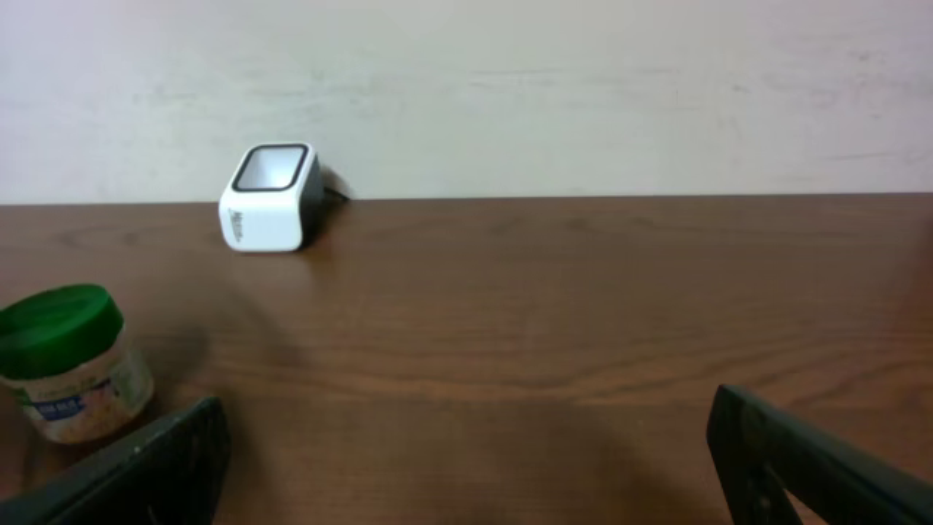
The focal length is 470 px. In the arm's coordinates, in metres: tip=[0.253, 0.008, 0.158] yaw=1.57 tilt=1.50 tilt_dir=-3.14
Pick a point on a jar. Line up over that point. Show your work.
Jar: at (76, 376)
Spot straight below the gripper: below the picture
Error right in the picture ≈ -0.236 m
Error up in the picture ≈ 0.144 m
Picture right, in the arm's axes = (cos(yaw), sin(yaw)) = (cos(1.57), sin(1.57)) = (0.001, 1.000)
Picture up, in the arm's axes = (-sin(yaw), cos(yaw)) = (-1.000, 0.001)
Move = error right × picture right + error up × picture up = -0.236 × (0.001, 1.000) + 0.144 × (-1.000, 0.001) = (-0.144, -0.236) m
New position = tip + move = (0.253, 0.008) + (-0.144, -0.236) = (0.109, -0.228) m
Distance to move = √((-0.144)² + (-0.236)²) = 0.276 m
Lined up to begin with (within 0.02 m)? 0.276 ≥ 0.02, so no
